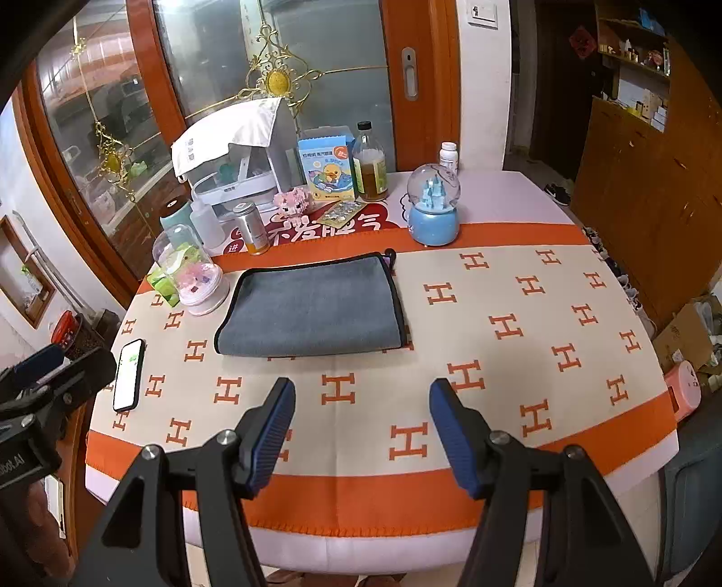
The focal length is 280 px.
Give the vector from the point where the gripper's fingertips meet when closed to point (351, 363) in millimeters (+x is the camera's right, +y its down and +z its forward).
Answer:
(-15, 37, 253)

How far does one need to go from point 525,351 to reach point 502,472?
0.356m

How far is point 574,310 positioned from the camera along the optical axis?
382 millimetres

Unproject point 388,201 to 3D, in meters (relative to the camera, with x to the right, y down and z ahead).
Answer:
(0.064, -0.266, 0.637)

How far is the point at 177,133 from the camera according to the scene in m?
0.558

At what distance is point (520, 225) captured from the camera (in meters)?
0.531

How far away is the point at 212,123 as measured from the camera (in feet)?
1.564

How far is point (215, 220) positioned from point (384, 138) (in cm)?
52.6

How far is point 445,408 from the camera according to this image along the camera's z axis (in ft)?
0.333

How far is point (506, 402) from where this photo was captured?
31.5 cm

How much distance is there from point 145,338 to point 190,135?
0.497 m

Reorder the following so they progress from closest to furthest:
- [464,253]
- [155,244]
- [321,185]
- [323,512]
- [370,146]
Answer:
[323,512]
[155,244]
[464,253]
[370,146]
[321,185]

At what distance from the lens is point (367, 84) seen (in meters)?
0.560

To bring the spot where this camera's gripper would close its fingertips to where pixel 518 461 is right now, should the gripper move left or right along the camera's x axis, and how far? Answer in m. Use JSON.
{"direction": "right", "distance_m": 0.046}

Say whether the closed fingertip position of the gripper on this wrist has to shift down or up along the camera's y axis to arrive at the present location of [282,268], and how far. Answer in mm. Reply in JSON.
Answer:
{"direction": "up", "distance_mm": 116}

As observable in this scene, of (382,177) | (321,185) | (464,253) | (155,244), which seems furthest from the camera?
(321,185)

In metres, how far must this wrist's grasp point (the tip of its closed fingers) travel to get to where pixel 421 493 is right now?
0.231

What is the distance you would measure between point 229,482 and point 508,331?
413mm

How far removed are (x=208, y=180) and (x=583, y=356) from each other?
896 mm

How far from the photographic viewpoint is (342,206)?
63.3 centimetres

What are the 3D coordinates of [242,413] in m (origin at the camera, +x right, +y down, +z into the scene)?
(-0.171, 0.147, 0.349)

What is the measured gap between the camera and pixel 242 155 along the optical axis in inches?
21.42

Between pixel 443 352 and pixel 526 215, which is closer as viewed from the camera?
pixel 443 352

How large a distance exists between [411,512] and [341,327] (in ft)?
0.875

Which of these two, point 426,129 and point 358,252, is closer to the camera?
point 358,252

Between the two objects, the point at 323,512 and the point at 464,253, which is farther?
the point at 464,253

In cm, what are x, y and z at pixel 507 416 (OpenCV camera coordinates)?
(18.9, 13.7, 30.4)
